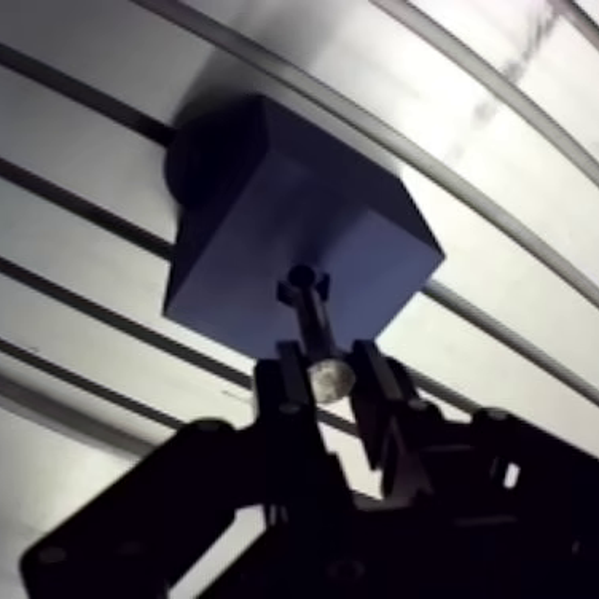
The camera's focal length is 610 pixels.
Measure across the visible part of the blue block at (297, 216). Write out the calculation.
Real size ≈ 9.3 cm
Endpoints: (224, 345), (340, 141)
Size in pixels = √((340 - 224)² + (345 - 141)²) = 235 px
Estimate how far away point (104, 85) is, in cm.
24.3
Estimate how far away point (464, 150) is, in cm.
25.2
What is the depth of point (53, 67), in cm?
23.8
